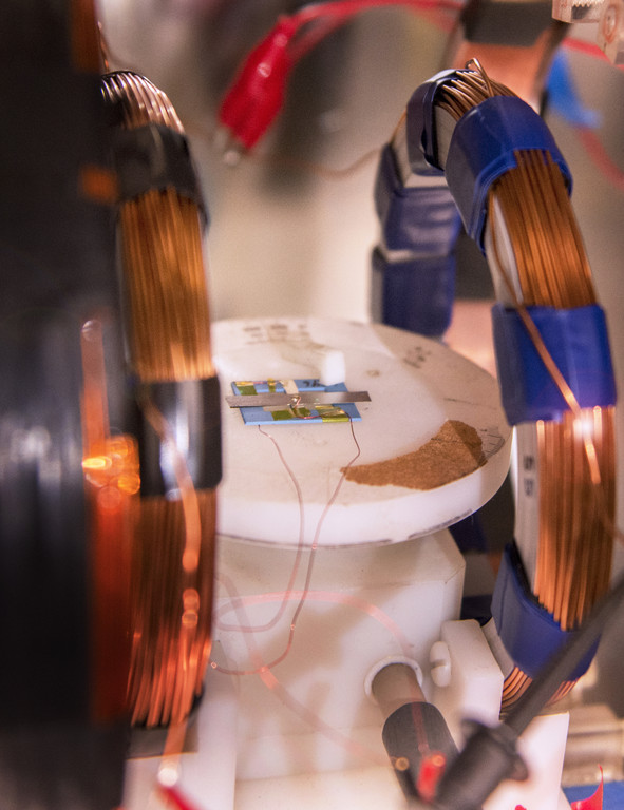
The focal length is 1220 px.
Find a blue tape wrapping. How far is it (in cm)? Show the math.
Position in the image: (493, 153)
Opposite edges: (457, 207), (526, 103)
Size in the image = sqrt((526 - 457)**2 + (207 - 103)**2) = 125 px
Real size ~ 2.2 cm
Distance = focal length * real size / size in the image = 1220 * 2.2 / 125 = 21.5 cm
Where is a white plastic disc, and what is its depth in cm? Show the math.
Position in the image: (327, 449)
Opposite edges: (224, 443), (509, 428)
Size in the image = sqrt((509 - 224)**2 + (443 - 428)**2) = 285 px
Real size ~ 5.9 cm
Distance = focal length * real size / size in the image = 1220 * 5.9 / 285 = 25.3 cm
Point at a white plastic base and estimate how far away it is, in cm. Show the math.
Position in the image: (325, 644)
Opposite edges: (239, 775), (443, 531)
Size in the image = sqrt((443 - 239)**2 + (775 - 531)**2) = 318 px
Real size ~ 6.3 cm
Distance = focal length * real size / size in the image = 1220 * 6.3 / 318 = 24.2 cm
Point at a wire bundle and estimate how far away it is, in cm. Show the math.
Position in the image: (156, 373)
Opposite edges: (151, 83), (177, 721)
Size in the image = sqrt((177 - 151)**2 + (721 - 83)**2) = 639 px
Real size ~ 10.5 cm
Distance = focal length * real size / size in the image = 1220 * 10.5 / 639 = 20.0 cm
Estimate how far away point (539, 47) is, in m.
0.325
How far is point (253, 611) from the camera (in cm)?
23.8
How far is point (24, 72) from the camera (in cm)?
18.4
